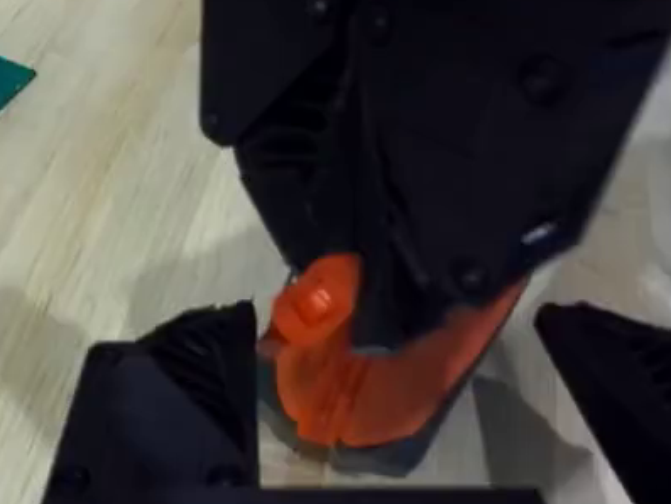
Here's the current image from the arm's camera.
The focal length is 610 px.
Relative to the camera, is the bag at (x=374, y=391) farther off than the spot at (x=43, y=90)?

no

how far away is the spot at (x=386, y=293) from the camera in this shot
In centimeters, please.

17.2 cm

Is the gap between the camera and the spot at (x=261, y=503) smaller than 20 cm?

yes

